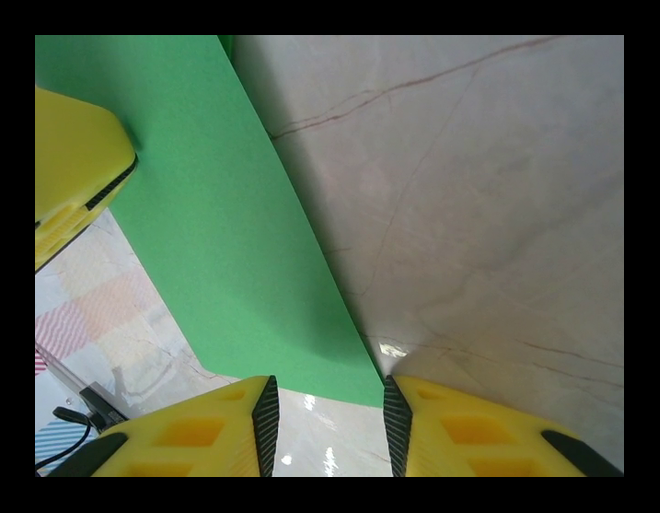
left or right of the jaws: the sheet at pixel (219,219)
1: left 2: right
1
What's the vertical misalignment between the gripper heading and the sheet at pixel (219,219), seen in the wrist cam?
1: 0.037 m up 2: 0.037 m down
1
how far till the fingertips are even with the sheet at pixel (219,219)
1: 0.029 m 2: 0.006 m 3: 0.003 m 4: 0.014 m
1
